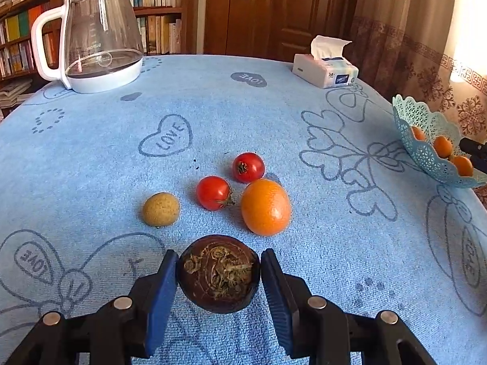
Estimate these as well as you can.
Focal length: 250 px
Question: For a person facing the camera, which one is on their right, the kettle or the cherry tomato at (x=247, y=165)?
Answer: The kettle.

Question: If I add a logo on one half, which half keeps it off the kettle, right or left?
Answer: Right.

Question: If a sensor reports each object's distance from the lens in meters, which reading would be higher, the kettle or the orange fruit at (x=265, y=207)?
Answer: The kettle.

